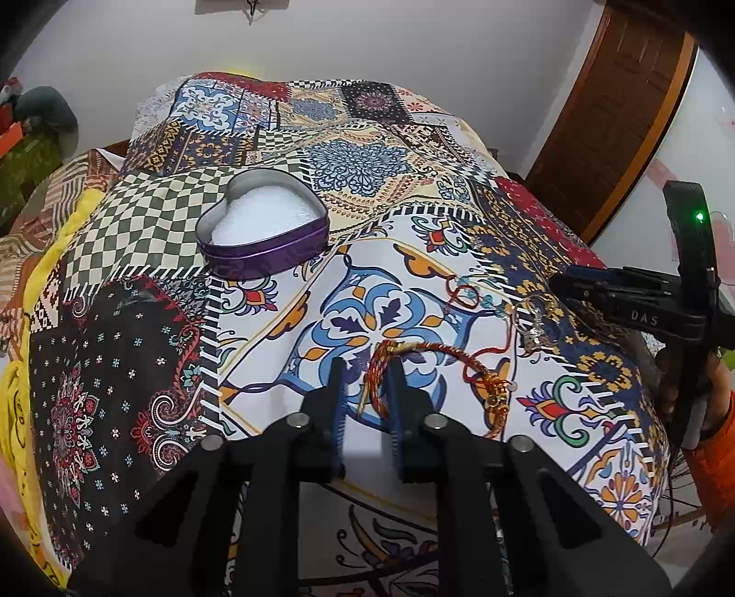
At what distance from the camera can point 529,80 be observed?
3.944ft

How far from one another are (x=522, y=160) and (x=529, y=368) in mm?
2331

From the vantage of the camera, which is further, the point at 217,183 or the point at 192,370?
the point at 217,183

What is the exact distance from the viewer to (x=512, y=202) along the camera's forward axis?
326mm

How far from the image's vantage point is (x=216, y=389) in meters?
0.133

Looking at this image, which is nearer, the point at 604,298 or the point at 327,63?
the point at 604,298

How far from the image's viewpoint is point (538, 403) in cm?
11.3

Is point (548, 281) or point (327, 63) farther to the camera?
point (327, 63)

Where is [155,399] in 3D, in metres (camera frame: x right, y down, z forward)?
(-0.118, 0.057, 0.115)

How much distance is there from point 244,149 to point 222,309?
30.1 cm

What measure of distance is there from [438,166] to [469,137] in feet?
1.423

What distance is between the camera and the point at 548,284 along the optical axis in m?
0.203

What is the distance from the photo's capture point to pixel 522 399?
4.55 inches

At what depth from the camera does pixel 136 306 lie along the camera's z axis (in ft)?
0.496

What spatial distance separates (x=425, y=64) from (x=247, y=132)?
126.9cm

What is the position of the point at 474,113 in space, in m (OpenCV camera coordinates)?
(0.660, -1.140, 1.398)

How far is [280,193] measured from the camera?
22.0 cm
